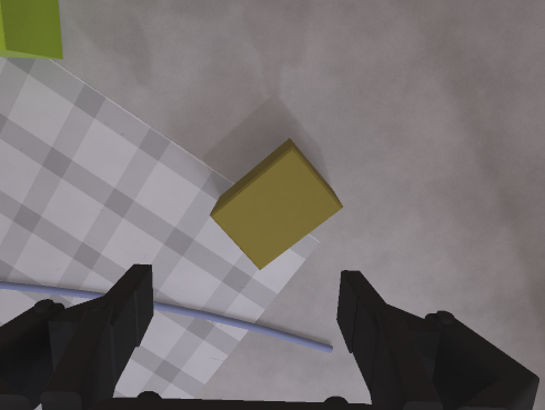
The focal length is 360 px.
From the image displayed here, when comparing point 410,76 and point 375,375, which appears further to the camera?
point 410,76

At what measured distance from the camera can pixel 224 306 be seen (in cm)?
27.8

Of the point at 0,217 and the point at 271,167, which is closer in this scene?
the point at 271,167

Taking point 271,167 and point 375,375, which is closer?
point 375,375

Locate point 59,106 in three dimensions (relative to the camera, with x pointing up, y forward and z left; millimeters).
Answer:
(68, 233, 147)

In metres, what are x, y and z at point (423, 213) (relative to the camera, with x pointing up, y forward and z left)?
(-0.006, 0.254, -0.104)

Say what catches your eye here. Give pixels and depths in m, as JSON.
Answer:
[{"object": "block", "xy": [275, 205], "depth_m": 0.208}]

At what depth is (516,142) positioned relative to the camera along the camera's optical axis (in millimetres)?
239

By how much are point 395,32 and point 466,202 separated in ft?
0.403

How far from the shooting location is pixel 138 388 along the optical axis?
11.90 inches

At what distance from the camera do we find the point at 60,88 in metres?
0.230

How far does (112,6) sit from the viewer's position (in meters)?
0.215

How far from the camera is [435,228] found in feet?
0.845

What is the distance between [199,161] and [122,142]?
0.055 meters

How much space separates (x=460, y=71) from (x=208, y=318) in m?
0.243

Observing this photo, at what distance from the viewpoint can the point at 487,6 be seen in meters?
0.215

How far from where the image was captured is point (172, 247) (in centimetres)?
26.4

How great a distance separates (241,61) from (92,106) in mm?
106
